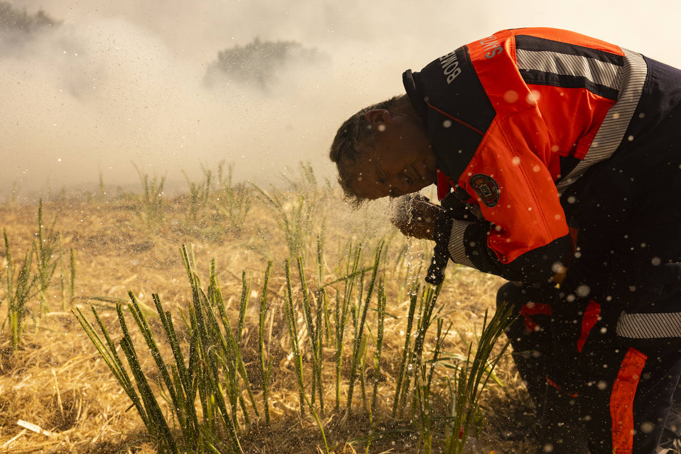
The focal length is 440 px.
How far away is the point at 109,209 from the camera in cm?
497

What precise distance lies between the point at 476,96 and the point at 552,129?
0.84ft

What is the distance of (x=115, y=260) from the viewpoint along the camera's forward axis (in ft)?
13.4

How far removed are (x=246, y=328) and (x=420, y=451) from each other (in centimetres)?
136

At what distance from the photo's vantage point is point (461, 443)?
1.55 metres

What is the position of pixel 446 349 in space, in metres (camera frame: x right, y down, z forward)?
(0.68, 0.79, 2.83)

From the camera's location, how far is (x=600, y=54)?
140 cm

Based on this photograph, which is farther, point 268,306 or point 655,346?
point 268,306

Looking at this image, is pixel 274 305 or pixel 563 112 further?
pixel 274 305

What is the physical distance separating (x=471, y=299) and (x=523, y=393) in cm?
123

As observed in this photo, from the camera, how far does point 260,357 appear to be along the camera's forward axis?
174cm

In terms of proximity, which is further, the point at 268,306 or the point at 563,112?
the point at 268,306

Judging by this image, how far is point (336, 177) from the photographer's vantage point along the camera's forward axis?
2103 millimetres

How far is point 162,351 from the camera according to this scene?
2.84 m

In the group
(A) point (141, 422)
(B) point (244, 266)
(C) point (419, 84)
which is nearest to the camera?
(C) point (419, 84)

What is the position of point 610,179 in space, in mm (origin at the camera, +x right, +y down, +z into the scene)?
(907, -158, 1473)

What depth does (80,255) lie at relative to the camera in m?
4.22

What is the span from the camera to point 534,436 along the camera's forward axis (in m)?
2.04

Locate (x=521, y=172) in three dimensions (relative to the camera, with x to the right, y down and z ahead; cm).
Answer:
(51, -15, 123)

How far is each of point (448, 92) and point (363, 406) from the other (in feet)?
4.84

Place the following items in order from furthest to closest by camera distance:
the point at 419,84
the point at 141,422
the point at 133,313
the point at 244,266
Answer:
the point at 244,266 → the point at 141,422 → the point at 419,84 → the point at 133,313

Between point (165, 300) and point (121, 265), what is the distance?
869 millimetres

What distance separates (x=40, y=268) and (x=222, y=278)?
1220mm
